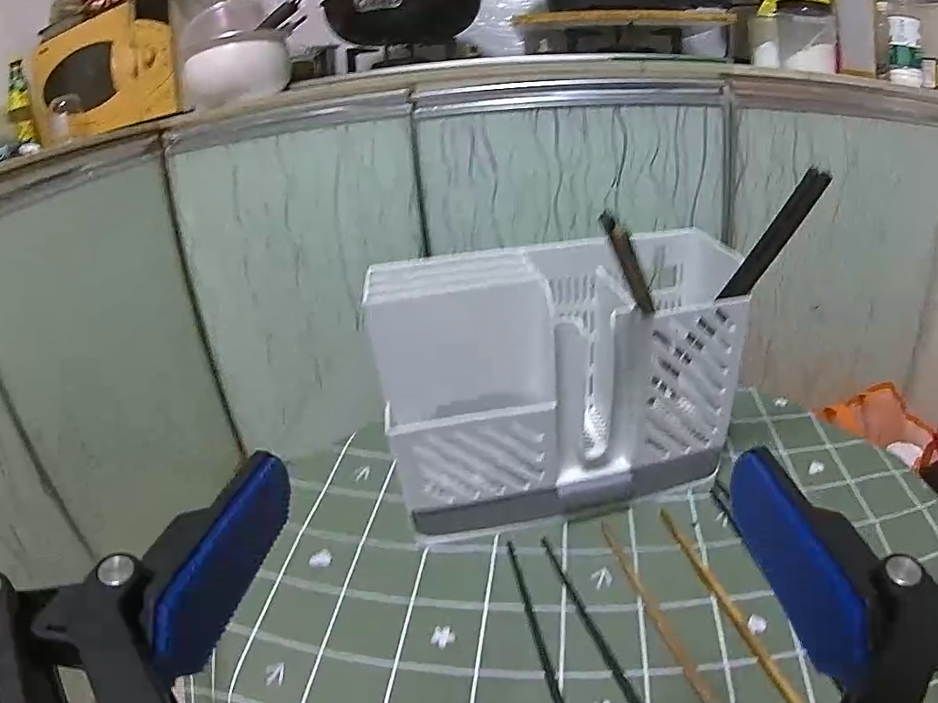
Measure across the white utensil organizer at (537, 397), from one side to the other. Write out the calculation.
Physical span: about 18.7 cm
Edge pixels: (548, 244), (583, 510)
Apparent span = sqrt((583 - 548)^2 + (510 - 244)^2) = 268 px
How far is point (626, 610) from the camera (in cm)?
29.1
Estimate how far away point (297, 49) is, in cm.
105.3
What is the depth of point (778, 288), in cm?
76.4
